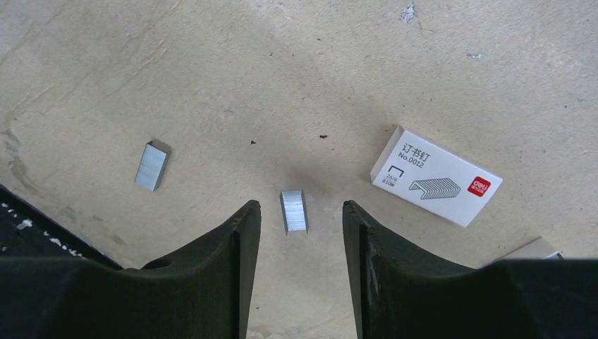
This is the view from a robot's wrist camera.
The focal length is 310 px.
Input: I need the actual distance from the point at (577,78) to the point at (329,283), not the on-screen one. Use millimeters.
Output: 168 millimeters.
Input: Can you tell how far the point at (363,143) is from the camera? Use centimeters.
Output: 16.1 centimeters.
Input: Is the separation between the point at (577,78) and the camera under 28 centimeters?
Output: Yes.
